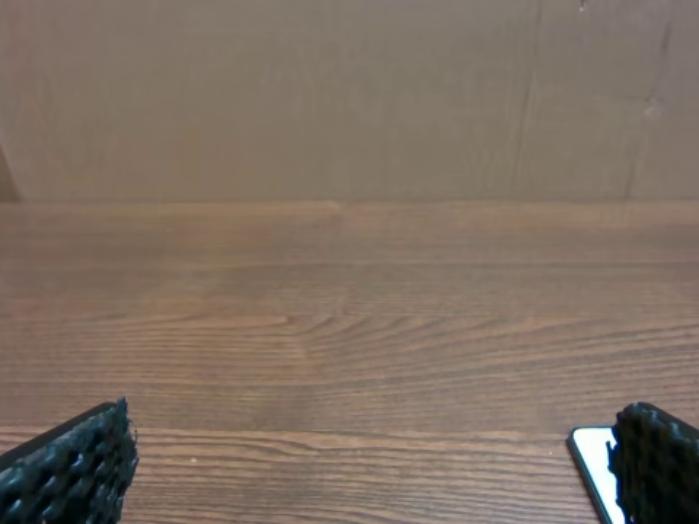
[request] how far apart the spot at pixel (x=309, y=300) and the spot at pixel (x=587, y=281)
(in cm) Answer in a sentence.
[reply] The actual distance between the spot at pixel (x=309, y=300) and the spot at pixel (x=587, y=281) is close to 25.9 cm.
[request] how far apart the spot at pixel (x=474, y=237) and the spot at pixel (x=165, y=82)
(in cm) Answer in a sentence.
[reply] The actual distance between the spot at pixel (x=474, y=237) and the spot at pixel (x=165, y=82) is close to 40.6 cm.
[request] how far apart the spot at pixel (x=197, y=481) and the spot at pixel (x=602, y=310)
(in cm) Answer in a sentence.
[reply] The actual distance between the spot at pixel (x=197, y=481) and the spot at pixel (x=602, y=310) is close to 33.6 cm.
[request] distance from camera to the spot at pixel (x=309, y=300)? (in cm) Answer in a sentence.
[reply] Measured from the camera, the spot at pixel (x=309, y=300) is 42.4 cm away.
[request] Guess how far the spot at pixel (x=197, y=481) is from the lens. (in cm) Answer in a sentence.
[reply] The range from the camera to the spot at pixel (x=197, y=481) is 26.9 cm.
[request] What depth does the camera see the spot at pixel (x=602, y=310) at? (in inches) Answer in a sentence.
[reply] In this image, the depth of the spot at pixel (x=602, y=310) is roughly 15.5 in.
